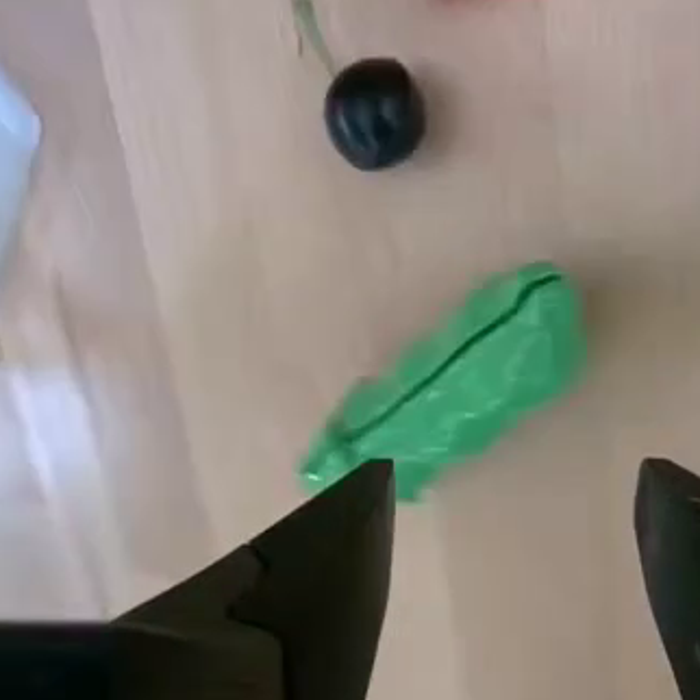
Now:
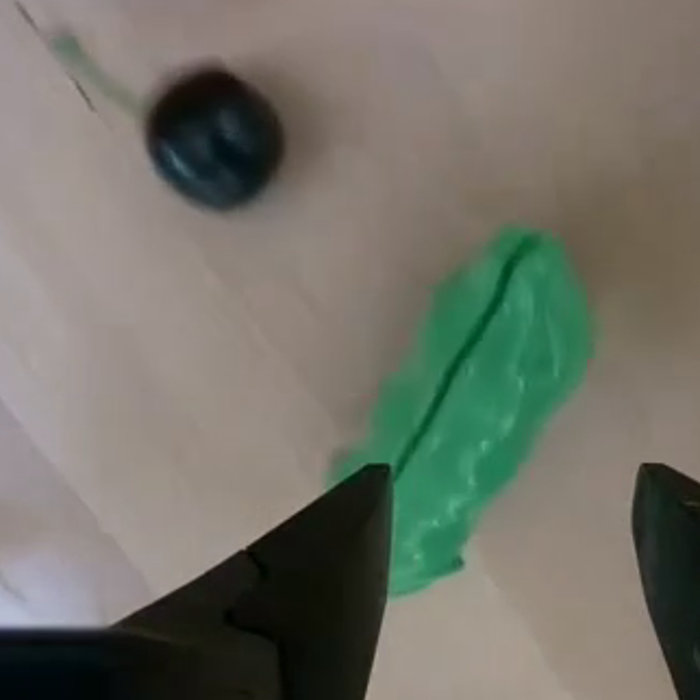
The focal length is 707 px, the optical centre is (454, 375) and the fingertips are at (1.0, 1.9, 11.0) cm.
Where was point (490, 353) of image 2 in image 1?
[495, 347]
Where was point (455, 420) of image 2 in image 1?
[455, 380]
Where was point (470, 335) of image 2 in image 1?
[485, 329]
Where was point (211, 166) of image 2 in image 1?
[366, 135]
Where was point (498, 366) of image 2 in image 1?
[500, 358]
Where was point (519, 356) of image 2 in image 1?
[518, 357]
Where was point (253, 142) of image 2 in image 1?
[401, 126]
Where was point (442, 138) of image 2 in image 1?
[536, 174]
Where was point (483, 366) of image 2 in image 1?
[488, 354]
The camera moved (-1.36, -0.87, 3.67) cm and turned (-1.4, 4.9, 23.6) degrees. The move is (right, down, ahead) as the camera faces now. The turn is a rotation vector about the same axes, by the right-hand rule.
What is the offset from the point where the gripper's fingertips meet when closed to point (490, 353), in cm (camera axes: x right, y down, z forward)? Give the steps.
In image 1: (495, 347)
Lens distortion: small
With the camera's turn undone = (495, 347) rotated by (1.4, -4.9, -23.6) degrees = (418, 328)
Disparity in x = 418 - 490 = -72 px
Pixels from centre = 418 - 454 = -36 px
Depth = (focal length * move right - pixels from centre * move ahead) / disparity = (707 * (-1.36) - (-36) * 3.67) / (-72) = (-961.52 - (-132.12)) / (-72) = -829.4 / (-72) = 11.5 cm
Right of the camera = (x - centre x) * depth / focal length = (490 - 454) * 11.5 / 707 = 0.6 cm
Down from the camera = (y - centre y) * depth / focal length = (353 - 375) * 11.5 / 707 = -0.4 cm
Offset = (right, down, depth) - fingertips = (0.6, -0.4, 11.5) - (1.0, 1.9, 11.0) = (-0.4, -2.3, 0.5) cm
Between the fingers? no
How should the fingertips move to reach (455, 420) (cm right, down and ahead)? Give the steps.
In image 1: (455, 380)
Lens distortion: small
With the camera's turn undone = (455, 380) rotated by (1.4, -4.9, -23.6) degrees = (395, 375)
Disparity in x = 395 - 455 = -60 px
Pixels from centre = 395 - 454 = -59 px
Depth = (focal length * move right - pixels from centre * move ahead) / disparity = (707 * (-1.36) - (-59) * 3.67) / (-60) = (-961.52 - (-216.53)) / (-60) = -744.99 / (-60) = 12.4 cm
Right of the camera = (x - centre x) * depth / focal length = (455 - 454) * 12.4 / 707 = 0.0 cm
Down from the camera = (y - centre y) * depth / focal length = (420 - 375) * 12.4 / 707 = 0.8 cm
Offset = (right, down, depth) - fingertips = (0.0, 0.8, 12.4) - (1.0, 1.9, 11.0) = (-1.0, -1.1, 1.4) cm
Between the fingers? no
